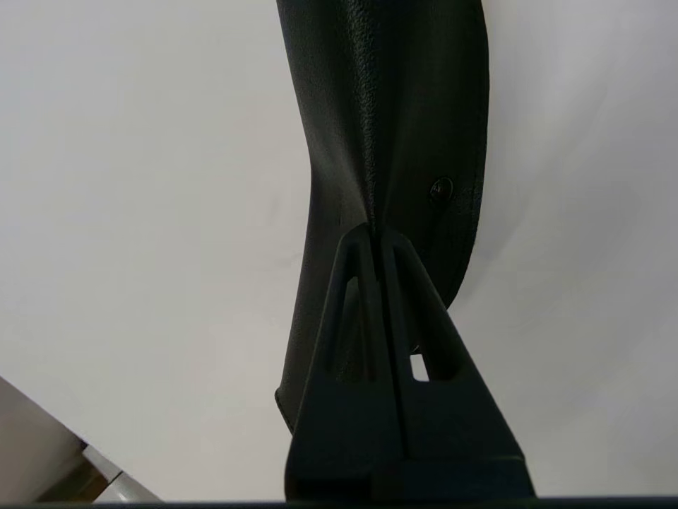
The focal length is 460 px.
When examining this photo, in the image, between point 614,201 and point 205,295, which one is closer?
point 614,201

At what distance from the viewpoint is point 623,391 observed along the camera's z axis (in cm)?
22.2

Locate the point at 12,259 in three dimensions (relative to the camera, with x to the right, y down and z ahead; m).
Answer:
(-0.249, 0.004, 0.346)

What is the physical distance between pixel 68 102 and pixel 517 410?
12.71 inches

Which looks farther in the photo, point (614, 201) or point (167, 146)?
point (167, 146)

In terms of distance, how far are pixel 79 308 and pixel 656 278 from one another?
362 mm

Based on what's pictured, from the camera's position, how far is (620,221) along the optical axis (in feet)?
0.662

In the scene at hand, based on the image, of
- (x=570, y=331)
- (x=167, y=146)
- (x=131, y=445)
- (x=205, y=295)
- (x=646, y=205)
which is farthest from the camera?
(x=131, y=445)

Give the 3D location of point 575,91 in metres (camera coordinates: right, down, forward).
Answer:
(0.101, -0.070, 0.193)

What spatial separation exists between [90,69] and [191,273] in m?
0.135

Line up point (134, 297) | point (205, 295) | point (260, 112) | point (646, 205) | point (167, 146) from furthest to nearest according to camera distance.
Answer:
point (134, 297)
point (205, 295)
point (167, 146)
point (260, 112)
point (646, 205)

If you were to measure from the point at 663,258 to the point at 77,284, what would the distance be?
1.178 feet

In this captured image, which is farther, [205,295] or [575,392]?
[205,295]

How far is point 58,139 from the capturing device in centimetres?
29.6

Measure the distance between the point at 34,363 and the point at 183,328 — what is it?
0.165m

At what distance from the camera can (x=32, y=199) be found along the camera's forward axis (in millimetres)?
320

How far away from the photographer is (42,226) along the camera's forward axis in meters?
0.324

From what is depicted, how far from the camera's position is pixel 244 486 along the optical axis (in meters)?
0.332

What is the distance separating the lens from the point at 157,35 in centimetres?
25.2

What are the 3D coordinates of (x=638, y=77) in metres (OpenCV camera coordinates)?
(0.123, -0.072, 0.185)

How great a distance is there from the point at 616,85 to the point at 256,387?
10.14 inches

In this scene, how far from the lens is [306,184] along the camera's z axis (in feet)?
0.805

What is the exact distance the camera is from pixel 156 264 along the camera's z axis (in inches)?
11.74
